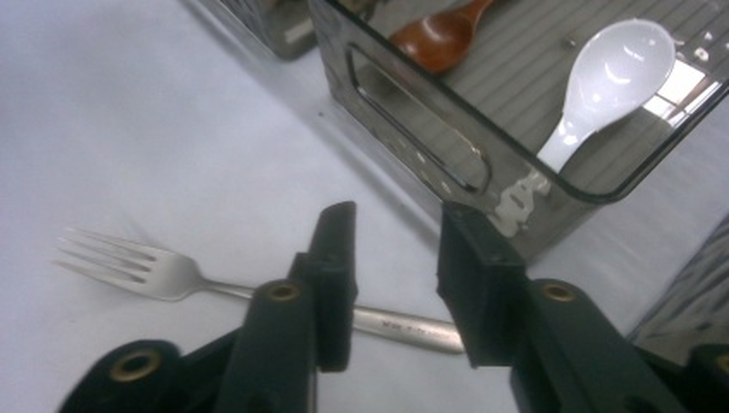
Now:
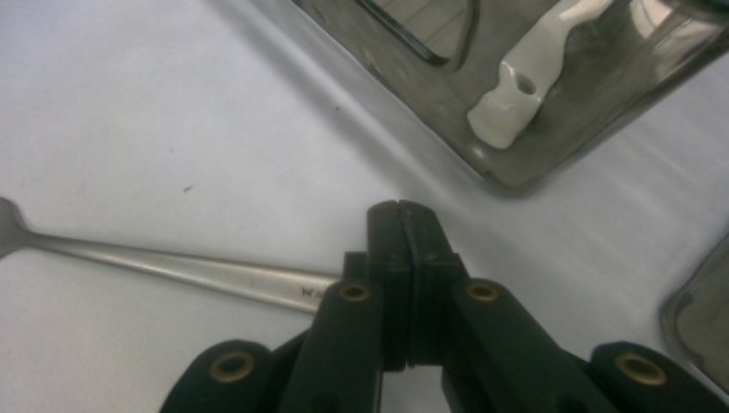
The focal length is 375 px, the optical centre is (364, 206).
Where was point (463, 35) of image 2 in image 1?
[484, 179]
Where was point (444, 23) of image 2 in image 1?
[471, 152]
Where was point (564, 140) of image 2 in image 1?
[542, 235]
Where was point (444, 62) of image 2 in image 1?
[475, 190]
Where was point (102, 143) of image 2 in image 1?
[249, 223]
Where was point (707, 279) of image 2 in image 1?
[649, 325]
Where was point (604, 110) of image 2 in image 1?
[558, 223]
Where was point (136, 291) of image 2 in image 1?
hidden
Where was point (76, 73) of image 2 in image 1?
[232, 177]
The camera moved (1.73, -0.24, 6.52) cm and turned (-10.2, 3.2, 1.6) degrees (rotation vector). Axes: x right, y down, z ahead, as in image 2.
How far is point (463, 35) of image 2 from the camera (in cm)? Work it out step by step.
Match in image 1: (484, 179)
Lens distortion: small
Without the rotation = (484, 179) rotated by (10.2, -3.2, -1.6) degrees = (463, 108)
Shift in y = 108 − 35 = 73 px
Pixels from centre = 108 − 206 = -98 px
Depth = (focal length × move down − pixels from centre × move ahead) ÷ shift = (375 × (-0.24) − (-98) × 6.52) ÷ 73 = (-90 − (-638.96)) ÷ 73 = 548.96 ÷ 73 = 7.5 cm
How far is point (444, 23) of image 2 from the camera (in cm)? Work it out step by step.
Match in image 1: (471, 152)
Lens distortion: small
Without the rotation = (471, 152) rotated by (10.2, -3.2, -1.6) degrees = (450, 80)
Shift in y = 80 − 23 = 57 px
Pixels from centre = 80 − 206 = -126 px
Depth = (focal length × move down − pixels from centre × move ahead) ÷ shift = (375 × (-0.24) − (-126) × 6.52) ÷ 57 = (-90 − (-821.52)) ÷ 57 = 731.52 ÷ 57 = 12.8 cm
